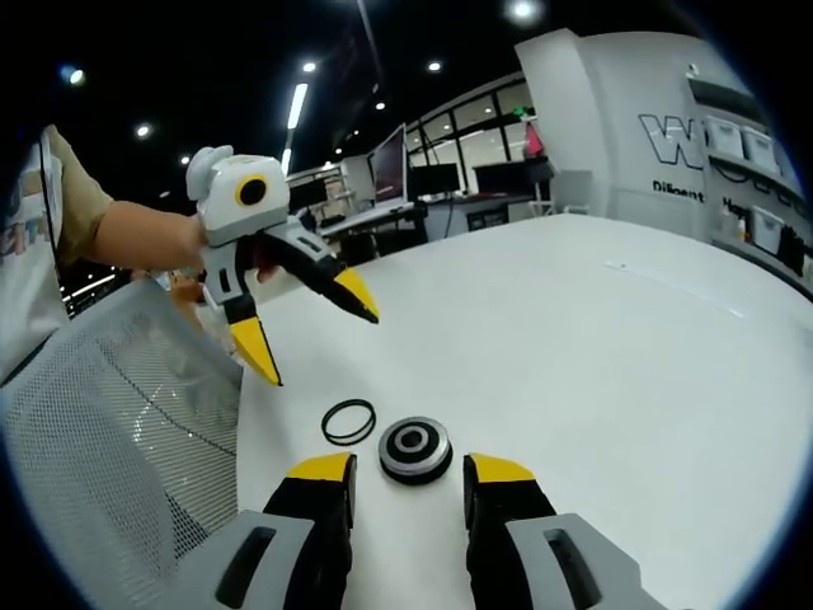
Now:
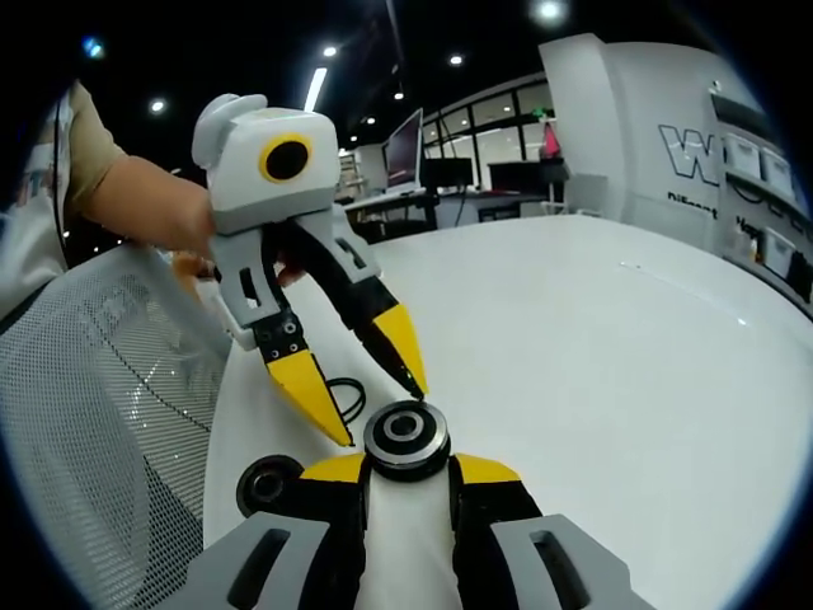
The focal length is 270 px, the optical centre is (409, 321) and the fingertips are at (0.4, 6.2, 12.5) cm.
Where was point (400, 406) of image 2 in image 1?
[408, 422]
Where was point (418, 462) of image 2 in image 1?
[424, 469]
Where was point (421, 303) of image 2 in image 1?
[417, 319]
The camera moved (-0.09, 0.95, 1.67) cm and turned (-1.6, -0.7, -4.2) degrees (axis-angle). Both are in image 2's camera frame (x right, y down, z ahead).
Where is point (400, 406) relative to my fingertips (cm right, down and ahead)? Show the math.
In image 1: (408, 422)
Lens distortion: small
Corrected for the turn = (408, 422) rotated by (1.6, 0.7, 4.2) degrees = (404, 413)
Parallax in y = 413 − 406 = 7 px, too small to triangulate
Depth ≈ 13.3 cm
Right of the camera = (x − centre x) × depth ÷ focal length = (400 − 409) × 13.3 ÷ 270 = -0.4 cm
Down from the camera = (y − centre y) × depth ÷ focal length = (406 − 321) × 13.3 ÷ 270 = 4.2 cm
From the fingertips = (right, down, depth) − fingertips = (-0.4, 4.2, 13.3) − (0.4, 6.2, 12.5) = (-0.8, -2.0, 0.8) cm
Between the fingers? no
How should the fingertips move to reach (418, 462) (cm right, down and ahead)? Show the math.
In image 1: (424, 469)
Lens distortion: too large to triangulate
Depth ≈ 10.7 cm
Right of the camera ≈ 0.4 cm
Down from the camera ≈ 6.2 cm
From the fingertips = (right, down, depth) − fingertips = (0.4, 6.2, 10.7) − (0.4, 6.2, 12.5) = (0.0, 0.0, -1.8) cm
Between the fingers? yes
